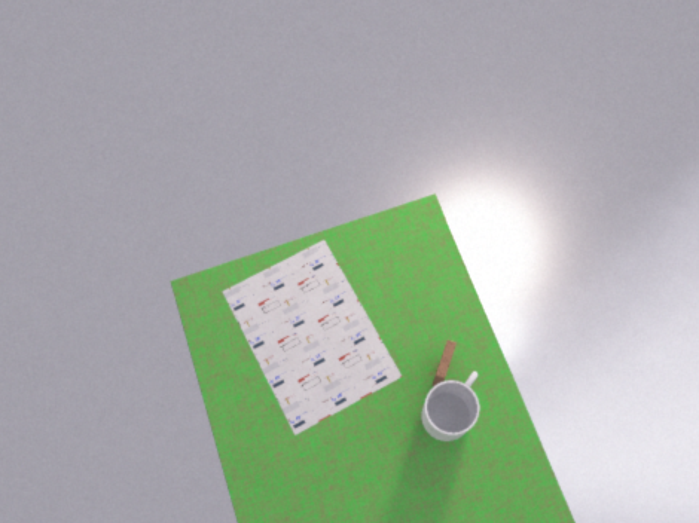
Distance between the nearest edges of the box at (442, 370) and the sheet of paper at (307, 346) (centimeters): 5.4
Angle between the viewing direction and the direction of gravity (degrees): 22
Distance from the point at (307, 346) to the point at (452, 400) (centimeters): 27.3
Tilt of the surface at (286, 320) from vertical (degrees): 90
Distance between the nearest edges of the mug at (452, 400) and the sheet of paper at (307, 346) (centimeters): 6.0
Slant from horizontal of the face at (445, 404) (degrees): 0
